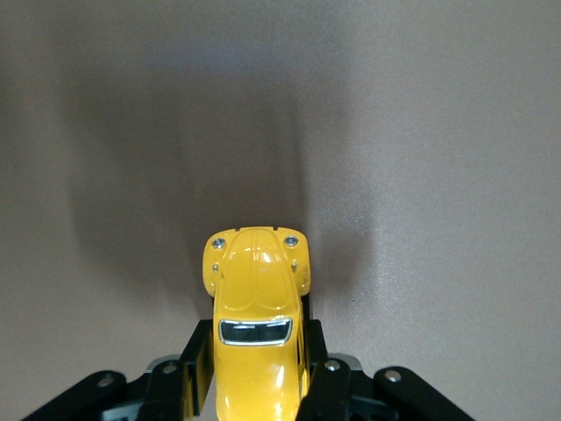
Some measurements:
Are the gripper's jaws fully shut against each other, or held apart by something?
They are held apart, partly open around the object between them.
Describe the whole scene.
A black gripper holds a shiny yellow toy car at the bottom of the view, with its hood pointing toward the top of the photo. Behind it is a plain greyish surface with soft, dark shadows across it.
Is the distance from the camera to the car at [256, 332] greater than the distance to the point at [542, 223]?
no
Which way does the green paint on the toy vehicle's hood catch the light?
The paint on the hood isn't green; it is yellow, with a shiny highlight on it.
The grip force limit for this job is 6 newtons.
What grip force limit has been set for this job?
The grip force limit is 6 newtons.
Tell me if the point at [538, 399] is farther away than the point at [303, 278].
yes
